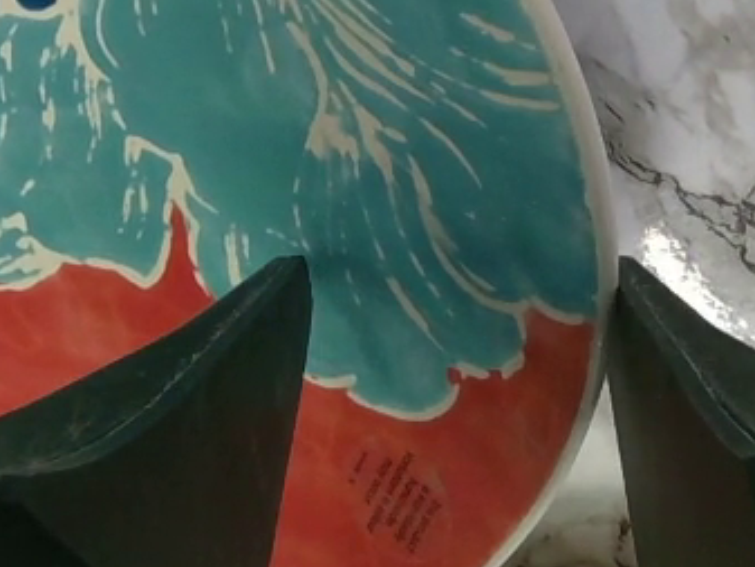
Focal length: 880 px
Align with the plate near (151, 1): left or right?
Left

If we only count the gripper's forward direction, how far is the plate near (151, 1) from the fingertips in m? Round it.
~0.03m

